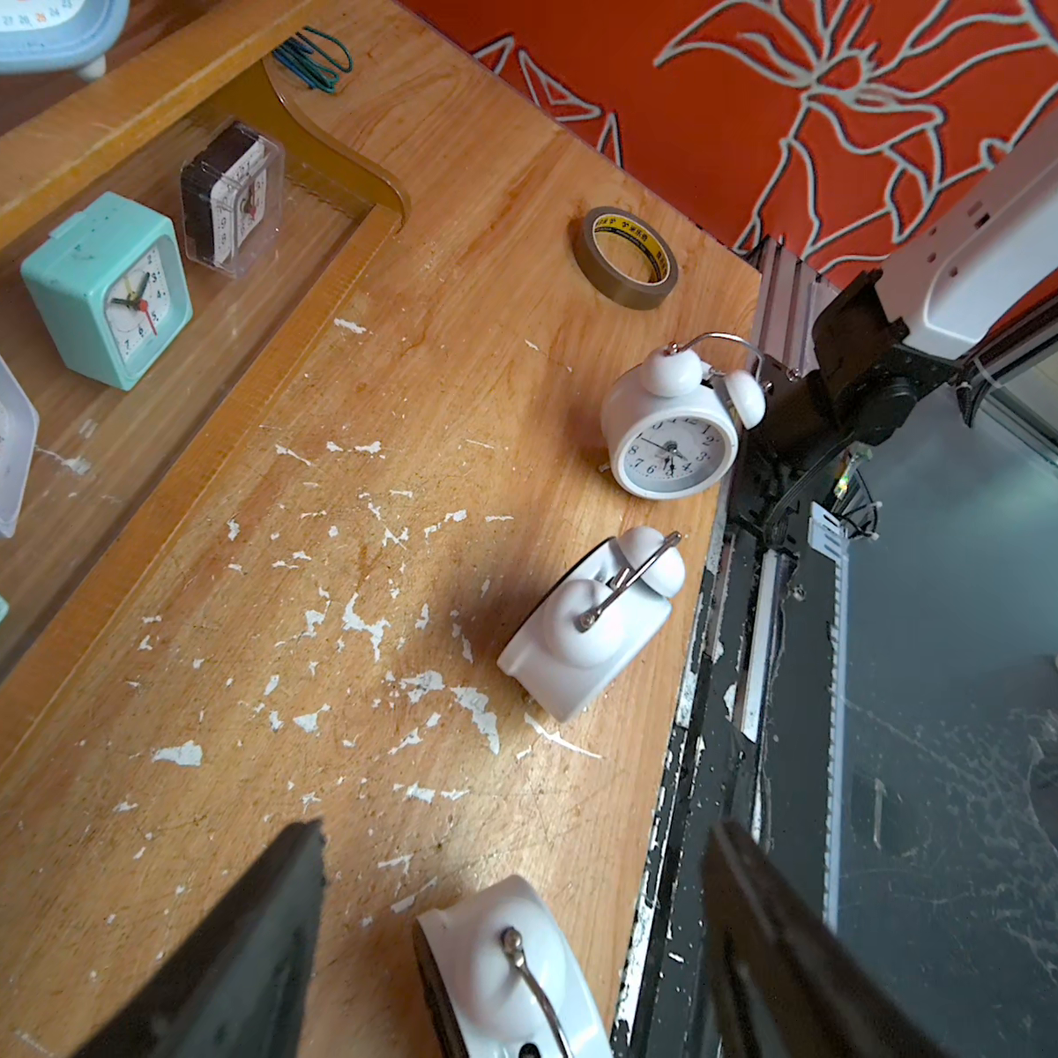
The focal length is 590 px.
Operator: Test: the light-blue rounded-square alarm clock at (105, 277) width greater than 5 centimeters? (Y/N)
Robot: Y
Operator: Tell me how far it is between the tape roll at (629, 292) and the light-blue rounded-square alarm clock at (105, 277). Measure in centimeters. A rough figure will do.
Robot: roughly 39 centimeters
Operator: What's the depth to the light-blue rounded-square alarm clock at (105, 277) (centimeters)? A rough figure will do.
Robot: roughly 25 centimeters
